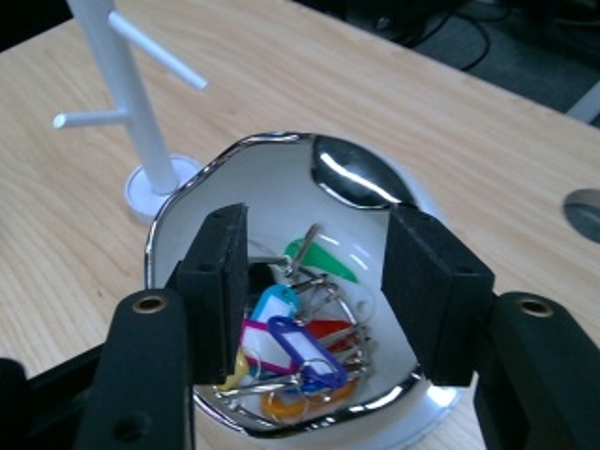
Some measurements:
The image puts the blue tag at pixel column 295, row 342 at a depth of 17.6 cm.
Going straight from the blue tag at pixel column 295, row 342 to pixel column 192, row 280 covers 11.0 cm.
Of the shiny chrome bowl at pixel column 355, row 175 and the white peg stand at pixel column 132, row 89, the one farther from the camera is the white peg stand.
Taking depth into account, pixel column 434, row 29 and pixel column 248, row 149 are 163.9 cm apart.
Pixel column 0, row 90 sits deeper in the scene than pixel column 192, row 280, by 31.1 cm.
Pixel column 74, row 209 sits 29.8 cm from the camera.
